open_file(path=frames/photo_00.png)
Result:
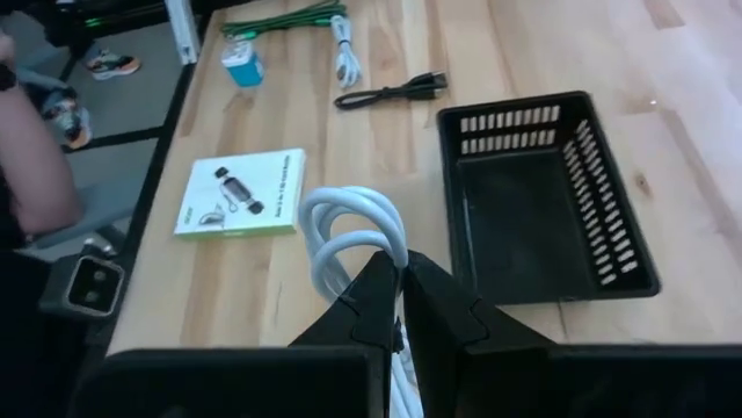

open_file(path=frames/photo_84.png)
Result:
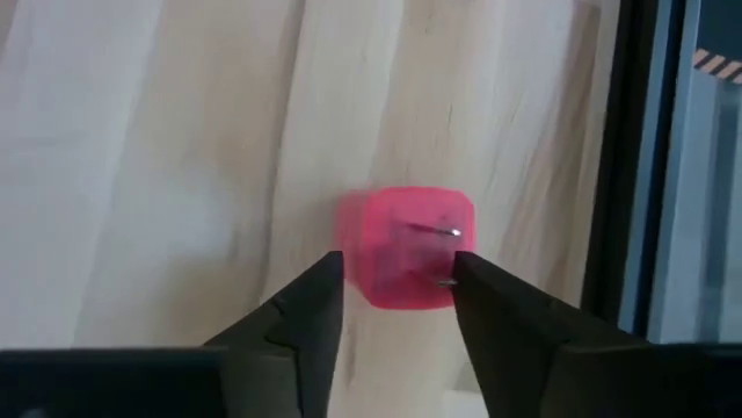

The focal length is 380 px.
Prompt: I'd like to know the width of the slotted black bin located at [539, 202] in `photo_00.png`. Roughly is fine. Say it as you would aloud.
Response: eleven centimetres

